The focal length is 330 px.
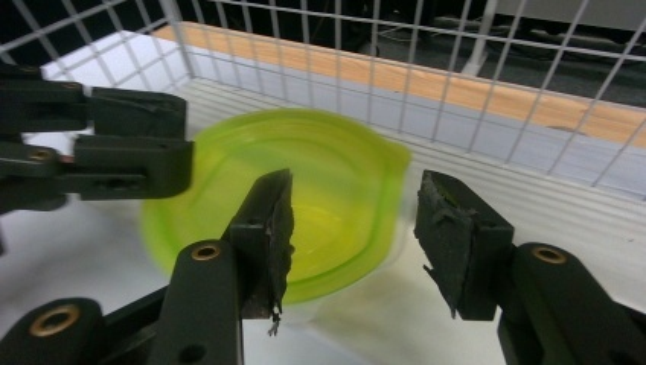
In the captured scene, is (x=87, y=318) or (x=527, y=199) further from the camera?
(x=527, y=199)

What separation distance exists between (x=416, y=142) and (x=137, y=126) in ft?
0.58

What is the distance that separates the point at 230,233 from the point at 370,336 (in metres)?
0.11

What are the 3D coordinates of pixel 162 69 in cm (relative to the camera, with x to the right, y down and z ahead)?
(-16.8, -11.9, 34.6)

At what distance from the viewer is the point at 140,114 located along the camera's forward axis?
15.2cm

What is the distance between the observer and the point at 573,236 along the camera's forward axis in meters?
0.18

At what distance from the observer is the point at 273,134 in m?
0.16

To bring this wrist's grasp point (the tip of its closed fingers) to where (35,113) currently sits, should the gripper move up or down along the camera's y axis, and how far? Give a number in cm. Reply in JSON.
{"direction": "up", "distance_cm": 3.6}

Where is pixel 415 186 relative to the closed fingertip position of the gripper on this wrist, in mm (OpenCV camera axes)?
(51, -4, 101)

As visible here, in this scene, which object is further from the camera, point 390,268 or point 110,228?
point 110,228

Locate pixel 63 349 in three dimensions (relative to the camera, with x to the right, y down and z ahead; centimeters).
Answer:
(-3.7, 2.4, 4.8)

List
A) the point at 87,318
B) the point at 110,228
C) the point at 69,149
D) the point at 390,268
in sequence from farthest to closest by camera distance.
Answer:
the point at 69,149 > the point at 110,228 > the point at 390,268 > the point at 87,318

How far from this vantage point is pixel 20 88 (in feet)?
0.45

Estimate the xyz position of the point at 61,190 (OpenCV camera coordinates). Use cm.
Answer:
(-8.9, 0.3, 11.2)

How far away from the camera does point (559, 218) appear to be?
190 millimetres

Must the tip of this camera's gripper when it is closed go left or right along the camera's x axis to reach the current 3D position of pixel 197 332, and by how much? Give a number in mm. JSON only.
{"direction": "left", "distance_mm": 28}

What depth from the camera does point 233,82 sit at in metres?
0.31

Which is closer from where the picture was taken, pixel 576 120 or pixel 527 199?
pixel 527 199

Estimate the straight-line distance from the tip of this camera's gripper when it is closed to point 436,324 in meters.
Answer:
0.09

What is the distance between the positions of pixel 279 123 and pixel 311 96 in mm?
125

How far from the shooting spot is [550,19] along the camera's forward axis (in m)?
1.33

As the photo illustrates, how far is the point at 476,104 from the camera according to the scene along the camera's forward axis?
309mm

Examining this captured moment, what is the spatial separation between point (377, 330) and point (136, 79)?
13.41 inches

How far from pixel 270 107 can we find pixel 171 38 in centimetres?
27.9

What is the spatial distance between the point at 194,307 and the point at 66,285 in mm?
195

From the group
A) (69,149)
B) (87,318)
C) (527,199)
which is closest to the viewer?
(87,318)

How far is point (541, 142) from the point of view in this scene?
24.1 cm
